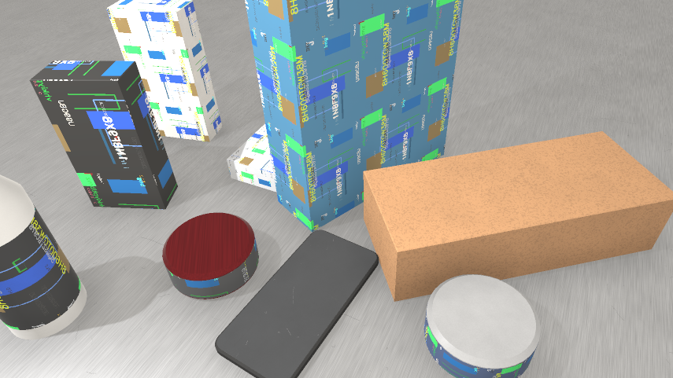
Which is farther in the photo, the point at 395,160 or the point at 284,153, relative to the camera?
the point at 395,160

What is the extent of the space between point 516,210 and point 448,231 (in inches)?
2.60

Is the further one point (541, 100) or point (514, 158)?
point (541, 100)

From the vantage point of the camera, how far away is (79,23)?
97.5 centimetres

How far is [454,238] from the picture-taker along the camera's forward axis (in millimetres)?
387

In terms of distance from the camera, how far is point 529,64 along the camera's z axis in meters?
0.75

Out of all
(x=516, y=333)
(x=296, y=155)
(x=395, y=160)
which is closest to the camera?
(x=516, y=333)

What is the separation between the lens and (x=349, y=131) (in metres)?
0.45

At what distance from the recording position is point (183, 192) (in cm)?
54.9

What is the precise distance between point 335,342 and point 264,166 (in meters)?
0.22

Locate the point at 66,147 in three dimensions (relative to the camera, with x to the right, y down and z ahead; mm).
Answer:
(-275, -42, 483)

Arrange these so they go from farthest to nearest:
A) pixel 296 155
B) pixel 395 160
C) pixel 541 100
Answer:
pixel 541 100 → pixel 395 160 → pixel 296 155

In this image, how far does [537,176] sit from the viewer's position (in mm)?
442

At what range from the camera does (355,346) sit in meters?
0.39

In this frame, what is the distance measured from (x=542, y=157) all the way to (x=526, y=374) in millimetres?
205

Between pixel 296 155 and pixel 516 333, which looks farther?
pixel 296 155

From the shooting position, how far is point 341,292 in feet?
1.39

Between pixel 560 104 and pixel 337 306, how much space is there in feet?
1.48

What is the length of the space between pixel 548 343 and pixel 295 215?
0.867 feet

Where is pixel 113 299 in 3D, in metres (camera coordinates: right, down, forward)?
(-0.205, 0.102, 0.437)

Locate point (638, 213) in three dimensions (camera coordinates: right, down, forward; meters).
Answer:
(0.261, 0.021, 0.414)

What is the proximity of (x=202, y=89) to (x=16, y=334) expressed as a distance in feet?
1.07

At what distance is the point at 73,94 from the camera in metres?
0.44
